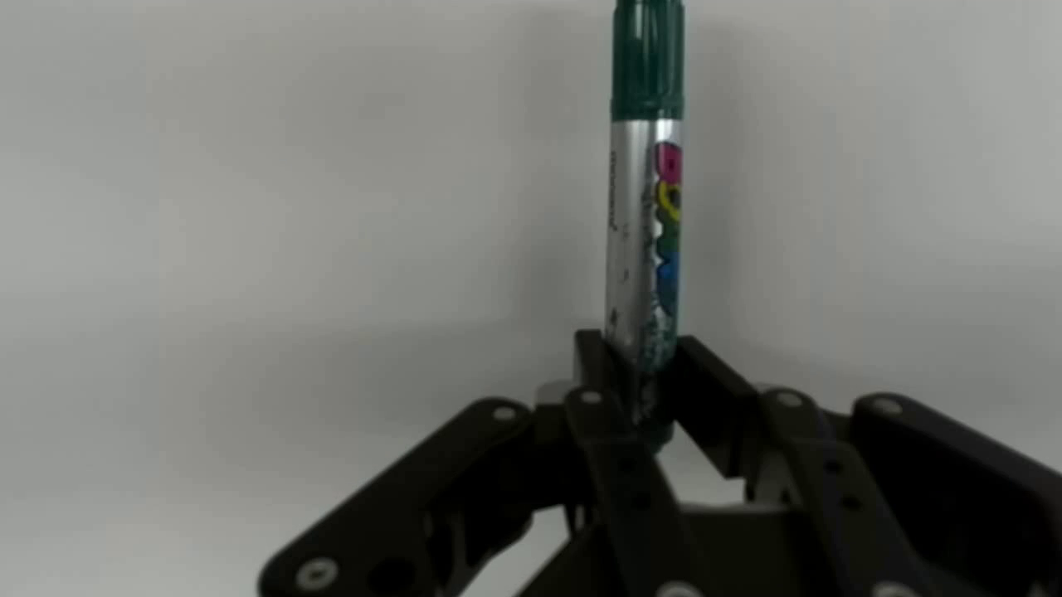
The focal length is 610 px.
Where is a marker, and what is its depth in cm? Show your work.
Pixel: (643, 258)
Edges: (608, 211), (680, 213)
Size in pixels = √((680 - 608)² + (213 - 211)²) = 72 px
Actual size ≈ 1.7 cm
Depth = focal length × actual size / size in pixels = 610 × 1.7 / 72 = 14.4 cm
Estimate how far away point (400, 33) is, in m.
0.17
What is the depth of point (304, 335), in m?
0.20
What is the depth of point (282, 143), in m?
0.19
